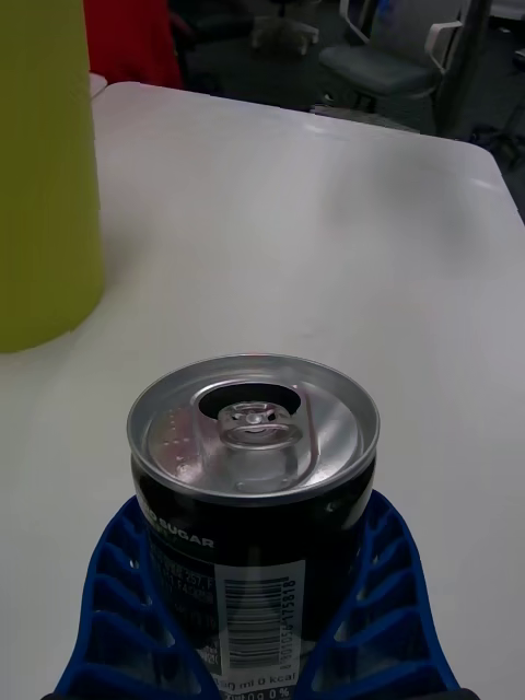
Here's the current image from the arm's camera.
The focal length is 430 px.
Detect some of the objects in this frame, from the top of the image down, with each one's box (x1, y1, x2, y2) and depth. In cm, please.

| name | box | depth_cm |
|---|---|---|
| red cloth | [84, 0, 183, 88] | 67.0 |
| yellow-green cylinder | [0, 0, 104, 352] | 28.8 |
| gray office chair | [319, 0, 476, 112] | 217.0 |
| gray office chair | [252, 0, 320, 56] | 322.5 |

